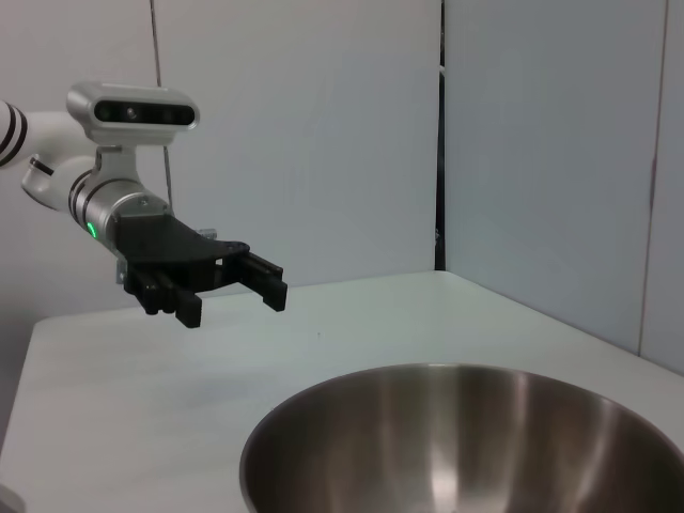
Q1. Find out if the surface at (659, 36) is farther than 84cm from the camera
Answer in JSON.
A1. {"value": false}

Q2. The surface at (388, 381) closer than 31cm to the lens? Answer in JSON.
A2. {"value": false}

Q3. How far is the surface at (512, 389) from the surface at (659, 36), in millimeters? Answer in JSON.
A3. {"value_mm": 394}

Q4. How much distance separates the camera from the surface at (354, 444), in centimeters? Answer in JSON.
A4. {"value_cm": 41.2}

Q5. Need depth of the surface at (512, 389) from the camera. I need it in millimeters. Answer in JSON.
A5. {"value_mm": 421}

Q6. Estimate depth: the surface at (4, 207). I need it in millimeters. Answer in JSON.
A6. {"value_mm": 801}

